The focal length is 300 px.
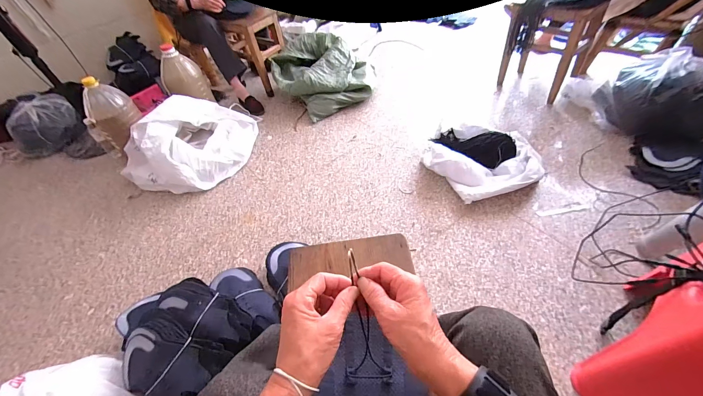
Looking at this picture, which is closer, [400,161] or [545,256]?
[545,256]

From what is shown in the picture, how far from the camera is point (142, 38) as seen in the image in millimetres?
1864

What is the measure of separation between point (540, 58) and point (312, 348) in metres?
1.898

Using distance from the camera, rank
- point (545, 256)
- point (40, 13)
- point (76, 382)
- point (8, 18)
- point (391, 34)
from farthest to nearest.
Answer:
point (391, 34) → point (40, 13) → point (8, 18) → point (545, 256) → point (76, 382)

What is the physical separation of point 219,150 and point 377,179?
734 mm

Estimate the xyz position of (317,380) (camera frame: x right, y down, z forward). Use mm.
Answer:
(-32, 171, 279)

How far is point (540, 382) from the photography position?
1.181 ft

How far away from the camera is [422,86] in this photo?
1727mm

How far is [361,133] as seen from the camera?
146.7cm

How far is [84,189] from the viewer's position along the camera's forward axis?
1364 millimetres

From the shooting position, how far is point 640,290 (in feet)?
2.682

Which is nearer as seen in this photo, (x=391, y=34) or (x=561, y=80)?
(x=561, y=80)

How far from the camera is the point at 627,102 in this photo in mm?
1216

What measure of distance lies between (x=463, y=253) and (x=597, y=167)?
27.56 inches

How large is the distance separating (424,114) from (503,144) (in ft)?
1.543

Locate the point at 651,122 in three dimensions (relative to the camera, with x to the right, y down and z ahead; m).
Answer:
(1.214, -0.306, 1.208)

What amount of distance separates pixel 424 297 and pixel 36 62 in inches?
76.45

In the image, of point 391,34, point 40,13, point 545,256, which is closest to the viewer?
point 545,256

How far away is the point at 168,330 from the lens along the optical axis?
736 mm

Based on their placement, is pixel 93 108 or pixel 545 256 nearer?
pixel 545 256

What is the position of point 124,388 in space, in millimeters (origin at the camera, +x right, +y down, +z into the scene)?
(-545, 457, 716)

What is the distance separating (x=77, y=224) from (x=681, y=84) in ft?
7.854

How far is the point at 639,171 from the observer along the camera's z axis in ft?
3.702
